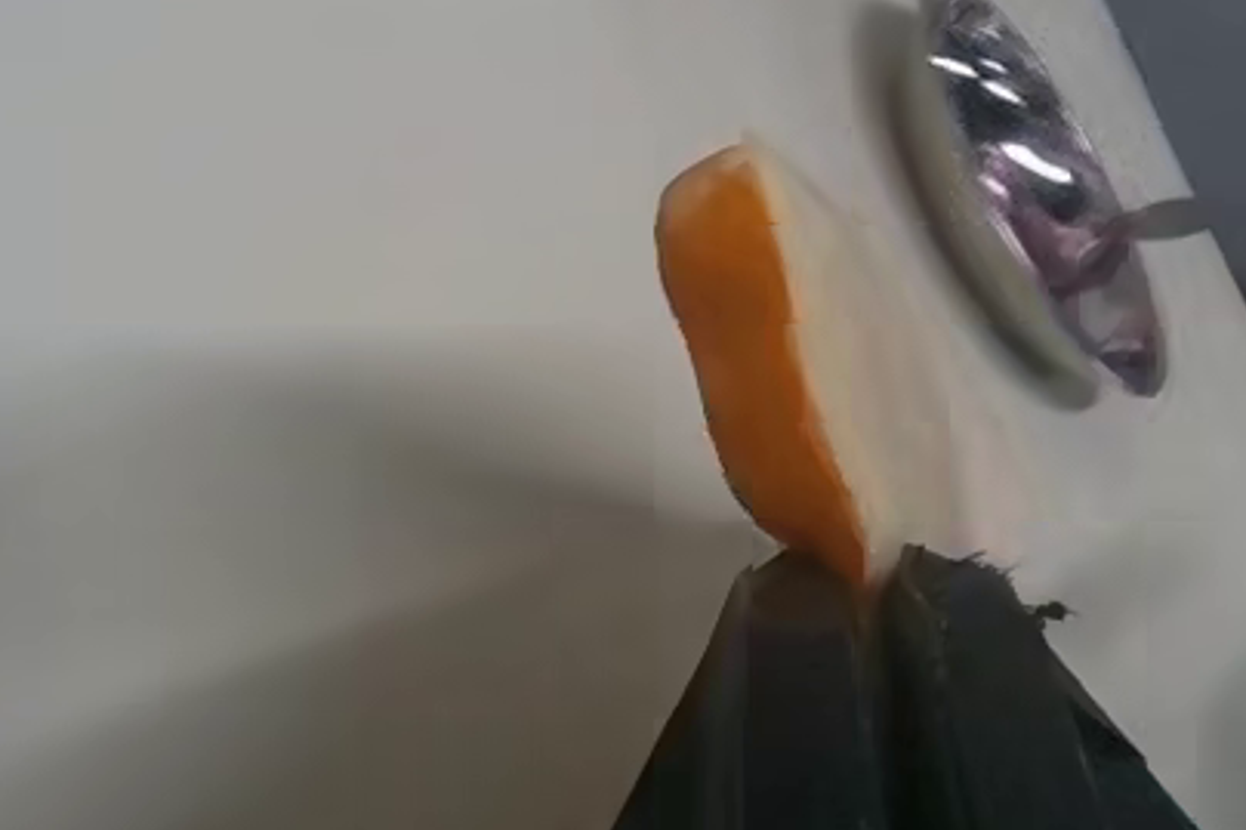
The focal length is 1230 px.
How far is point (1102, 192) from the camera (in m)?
0.416
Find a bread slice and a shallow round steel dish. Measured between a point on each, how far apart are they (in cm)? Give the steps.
Bread slice: pixel (831, 439), depth ≈ 8.4 cm
Shallow round steel dish: pixel (1010, 131), depth ≈ 39.4 cm
Offset in the image plane ≈ 13.5 cm
Depth offset = 39.4 - 8.4 = 31.0 cm
Distance = sqrt(offset in the image plane^2 + depth offset^2) = sqrt(13.5^2 + 31.0^2) = 33.8 cm
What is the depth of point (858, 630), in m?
0.081
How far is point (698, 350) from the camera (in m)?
0.085
